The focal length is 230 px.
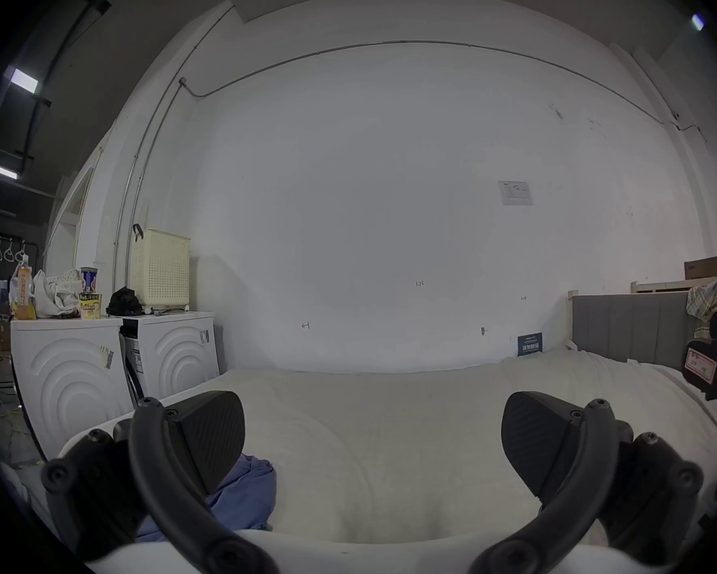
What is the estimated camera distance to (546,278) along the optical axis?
1061 millimetres

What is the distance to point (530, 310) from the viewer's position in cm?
107.3

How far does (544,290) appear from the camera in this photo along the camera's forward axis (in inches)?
41.76

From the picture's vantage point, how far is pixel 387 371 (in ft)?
3.92

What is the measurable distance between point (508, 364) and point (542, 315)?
393 mm

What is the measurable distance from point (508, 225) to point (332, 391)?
127.4 cm

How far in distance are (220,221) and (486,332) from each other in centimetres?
186.8

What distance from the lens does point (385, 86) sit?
1.28 metres

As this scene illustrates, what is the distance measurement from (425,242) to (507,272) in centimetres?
50.3

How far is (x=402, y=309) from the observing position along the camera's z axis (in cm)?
120.0

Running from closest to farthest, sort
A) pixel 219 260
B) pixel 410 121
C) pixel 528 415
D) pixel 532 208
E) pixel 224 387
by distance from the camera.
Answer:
pixel 528 415 → pixel 224 387 → pixel 532 208 → pixel 410 121 → pixel 219 260

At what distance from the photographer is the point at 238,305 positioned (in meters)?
1.38

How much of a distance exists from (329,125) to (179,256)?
133.8 cm

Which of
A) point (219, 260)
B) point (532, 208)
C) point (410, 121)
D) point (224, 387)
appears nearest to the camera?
point (224, 387)

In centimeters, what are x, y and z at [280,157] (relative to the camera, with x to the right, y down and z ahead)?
(-54.5, -88.5, 137.6)

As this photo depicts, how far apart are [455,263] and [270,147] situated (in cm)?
147.5

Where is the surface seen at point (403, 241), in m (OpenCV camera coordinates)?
(0.241, -0.247, 1.217)

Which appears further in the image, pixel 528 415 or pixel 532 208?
pixel 532 208

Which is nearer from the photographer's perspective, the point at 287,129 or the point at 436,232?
the point at 436,232

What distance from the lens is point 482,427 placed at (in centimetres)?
51.0

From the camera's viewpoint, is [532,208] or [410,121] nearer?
[532,208]

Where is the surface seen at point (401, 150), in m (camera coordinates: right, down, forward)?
(0.257, -0.833, 1.238)

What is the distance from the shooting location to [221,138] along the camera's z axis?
1.50 m
